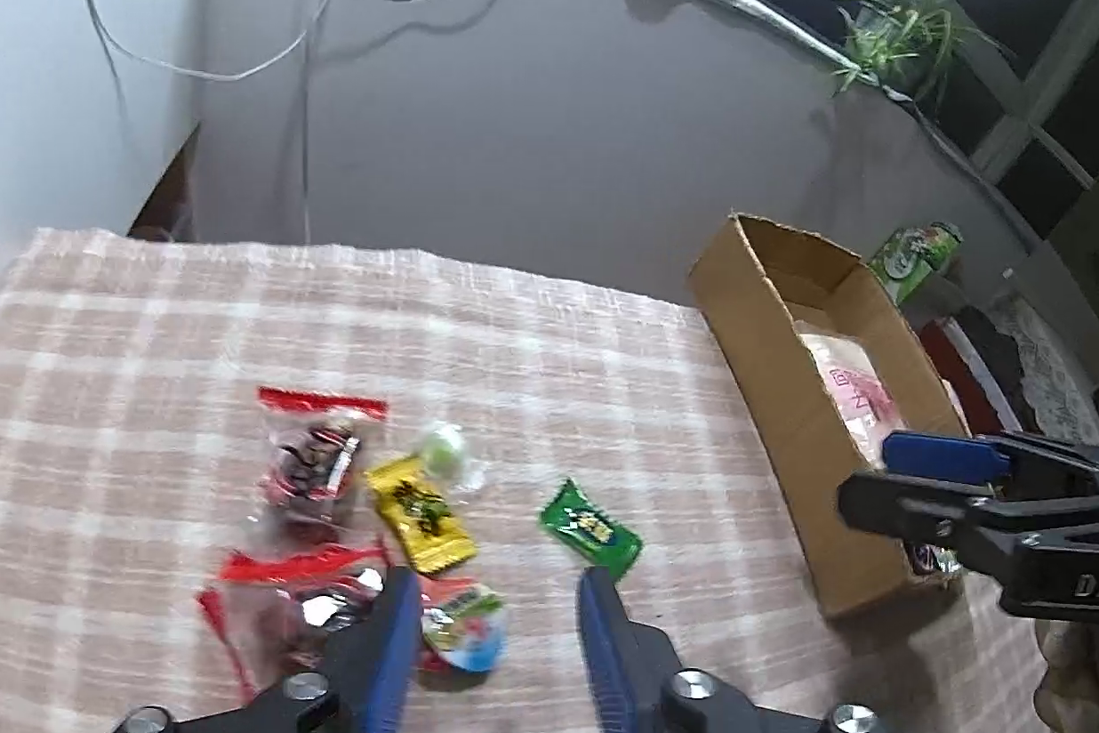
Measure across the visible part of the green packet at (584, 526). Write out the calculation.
True size ≈ 4.7 cm
Endpoints: (550, 499), (633, 564)
Size in pixels = sqrt((633 - 550)^2 + (564 - 499)^2) = 105 px
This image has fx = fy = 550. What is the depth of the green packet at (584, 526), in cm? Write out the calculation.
Distance = focal length * true size / size in pixels = 550 * 4.7 / 105 = 24.6 cm
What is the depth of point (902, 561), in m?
0.20
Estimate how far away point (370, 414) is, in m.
0.22
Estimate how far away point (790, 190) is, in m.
0.69
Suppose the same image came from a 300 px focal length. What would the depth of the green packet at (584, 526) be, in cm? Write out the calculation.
Distance = focal length * true size / size in pixels = 300 * 4.7 / 105 = 13.4 cm
